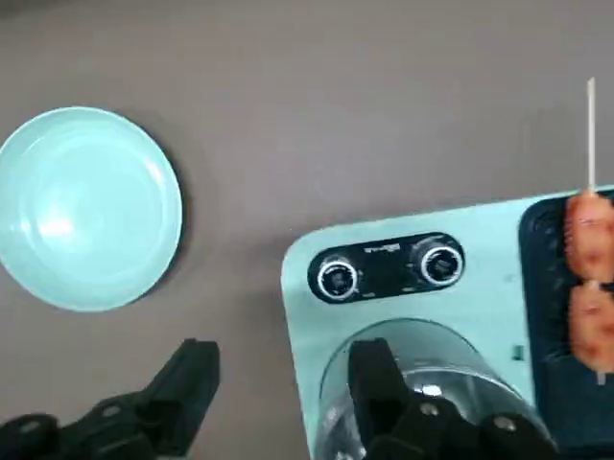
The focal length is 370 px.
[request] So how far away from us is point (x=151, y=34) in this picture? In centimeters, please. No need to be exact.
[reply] Its depth is about 36 centimeters.
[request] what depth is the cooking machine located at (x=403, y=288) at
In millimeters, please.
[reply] I'd estimate 319 millimeters.
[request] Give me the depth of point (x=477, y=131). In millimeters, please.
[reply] Depth: 357 millimeters.
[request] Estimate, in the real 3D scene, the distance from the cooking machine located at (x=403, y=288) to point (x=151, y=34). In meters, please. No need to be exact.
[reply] Close to 0.34 meters.
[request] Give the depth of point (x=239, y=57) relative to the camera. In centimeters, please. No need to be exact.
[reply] It's 36 centimeters away.
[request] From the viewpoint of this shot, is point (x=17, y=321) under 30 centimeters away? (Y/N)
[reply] N.
